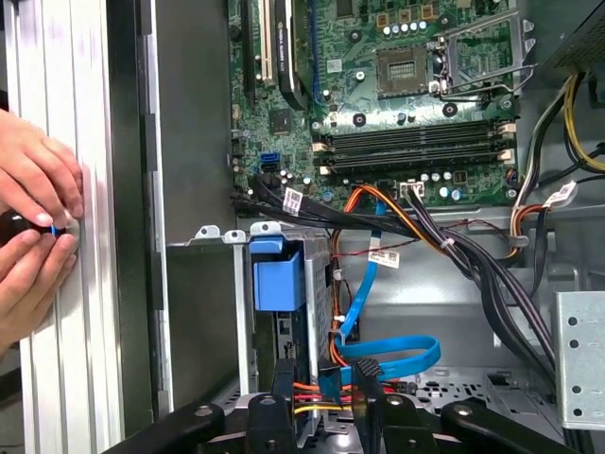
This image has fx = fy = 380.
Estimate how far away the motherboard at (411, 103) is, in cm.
33.0
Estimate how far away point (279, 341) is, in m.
0.206
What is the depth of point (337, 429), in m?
0.232
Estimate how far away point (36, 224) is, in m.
0.374
